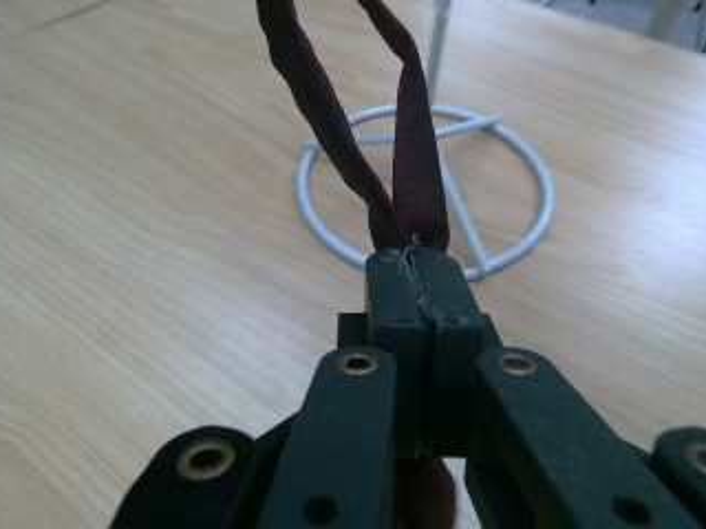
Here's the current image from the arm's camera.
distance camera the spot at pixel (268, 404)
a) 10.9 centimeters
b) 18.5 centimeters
b) 18.5 centimeters
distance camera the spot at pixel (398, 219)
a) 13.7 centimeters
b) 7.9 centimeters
a) 13.7 centimeters
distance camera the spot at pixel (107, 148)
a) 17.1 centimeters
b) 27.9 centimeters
b) 27.9 centimeters
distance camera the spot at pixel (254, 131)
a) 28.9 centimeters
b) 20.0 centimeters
a) 28.9 centimeters
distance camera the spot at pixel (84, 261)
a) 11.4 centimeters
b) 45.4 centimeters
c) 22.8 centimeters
c) 22.8 centimeters
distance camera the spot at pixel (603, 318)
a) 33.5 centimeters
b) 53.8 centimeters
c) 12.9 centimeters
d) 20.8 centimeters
d) 20.8 centimeters
